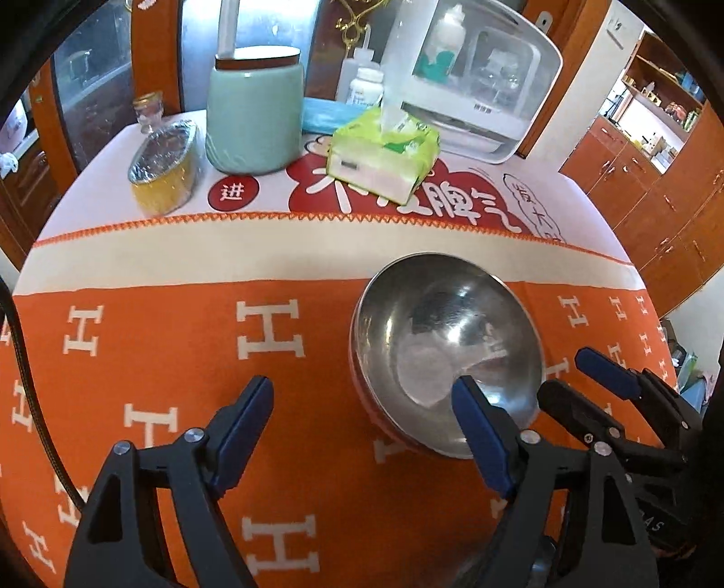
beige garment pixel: Not in this picture.
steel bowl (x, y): 446,358
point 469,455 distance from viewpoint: 11.4 cm.
